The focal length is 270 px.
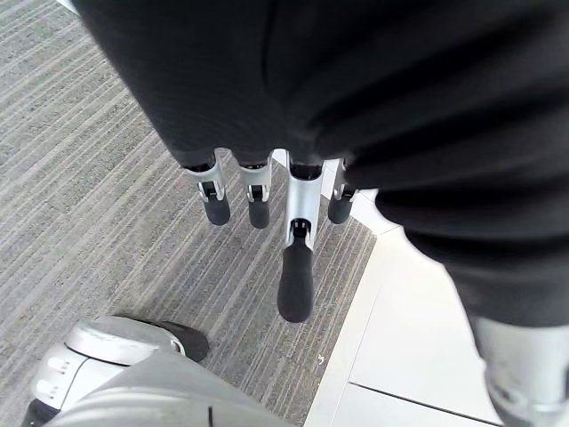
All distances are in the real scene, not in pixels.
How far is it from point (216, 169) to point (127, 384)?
0.634 feet

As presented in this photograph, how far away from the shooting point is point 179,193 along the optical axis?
0.614 meters

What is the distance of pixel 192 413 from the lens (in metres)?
0.184

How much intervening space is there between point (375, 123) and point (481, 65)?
19 millimetres

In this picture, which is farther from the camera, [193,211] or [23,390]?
[193,211]

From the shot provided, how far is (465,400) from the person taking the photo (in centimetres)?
33.4

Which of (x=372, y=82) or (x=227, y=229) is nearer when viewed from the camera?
(x=372, y=82)

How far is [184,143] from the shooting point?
84mm

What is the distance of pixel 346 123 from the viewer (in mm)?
61

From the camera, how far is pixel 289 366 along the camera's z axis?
1.898 ft

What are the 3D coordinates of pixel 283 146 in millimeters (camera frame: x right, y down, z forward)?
(-3, -24, 85)

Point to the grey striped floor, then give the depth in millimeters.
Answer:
(106,179), 566 millimeters

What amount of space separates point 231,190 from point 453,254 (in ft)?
2.068

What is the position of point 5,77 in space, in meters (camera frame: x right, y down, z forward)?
(-0.604, -0.302, 0.555)

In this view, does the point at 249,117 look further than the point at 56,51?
No

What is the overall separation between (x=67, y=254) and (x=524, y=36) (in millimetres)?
645

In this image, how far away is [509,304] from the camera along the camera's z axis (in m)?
0.065

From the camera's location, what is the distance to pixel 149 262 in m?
0.543
